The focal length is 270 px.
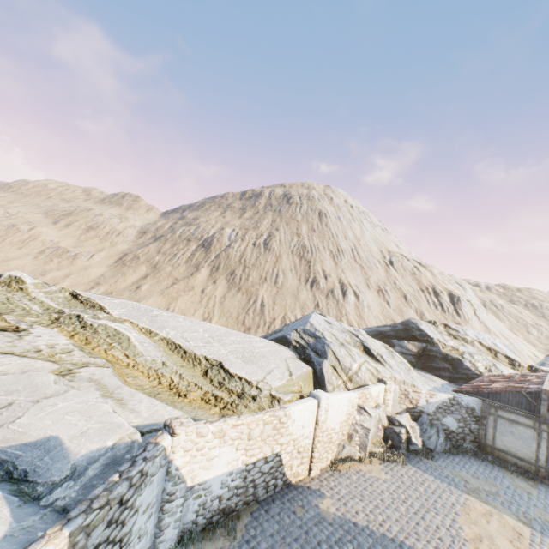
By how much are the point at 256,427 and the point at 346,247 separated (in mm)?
60380

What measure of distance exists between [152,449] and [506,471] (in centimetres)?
1787

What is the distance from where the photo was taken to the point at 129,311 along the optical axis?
13.5m

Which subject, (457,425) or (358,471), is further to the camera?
(457,425)

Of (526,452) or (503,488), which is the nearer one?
(503,488)

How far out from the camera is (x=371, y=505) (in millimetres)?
10141

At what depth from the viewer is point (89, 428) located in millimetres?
6457

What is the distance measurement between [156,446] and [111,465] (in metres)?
0.96

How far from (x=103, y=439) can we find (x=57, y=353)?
4.99 metres

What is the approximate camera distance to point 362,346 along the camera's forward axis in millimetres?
20469

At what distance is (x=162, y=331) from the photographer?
13.3m

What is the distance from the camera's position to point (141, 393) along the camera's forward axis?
374 inches

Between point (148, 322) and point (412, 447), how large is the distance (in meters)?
15.0

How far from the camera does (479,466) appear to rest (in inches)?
565

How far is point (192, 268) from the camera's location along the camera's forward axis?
55500mm

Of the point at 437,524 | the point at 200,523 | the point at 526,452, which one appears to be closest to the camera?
the point at 200,523

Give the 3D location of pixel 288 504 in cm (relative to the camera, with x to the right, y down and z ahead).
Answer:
(49, 800, 954)

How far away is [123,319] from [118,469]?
8.19m

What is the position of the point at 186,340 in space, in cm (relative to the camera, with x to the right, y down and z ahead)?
(-434, 324, 1354)

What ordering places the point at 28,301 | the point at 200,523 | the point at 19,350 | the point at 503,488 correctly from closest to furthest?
1. the point at 200,523
2. the point at 19,350
3. the point at 28,301
4. the point at 503,488

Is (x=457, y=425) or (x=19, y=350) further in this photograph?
(x=457, y=425)

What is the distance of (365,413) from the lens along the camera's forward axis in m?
13.8

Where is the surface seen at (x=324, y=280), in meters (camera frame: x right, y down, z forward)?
(9.79, 1.09, 53.53)
